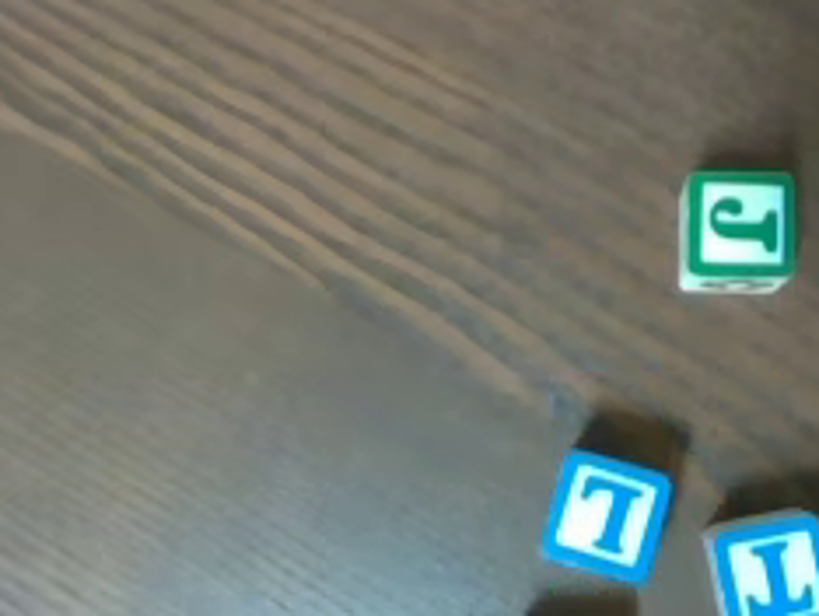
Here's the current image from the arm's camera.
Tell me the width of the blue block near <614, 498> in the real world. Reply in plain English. 30 mm, roughly.
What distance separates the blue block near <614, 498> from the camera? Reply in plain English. Roughly 313 mm.
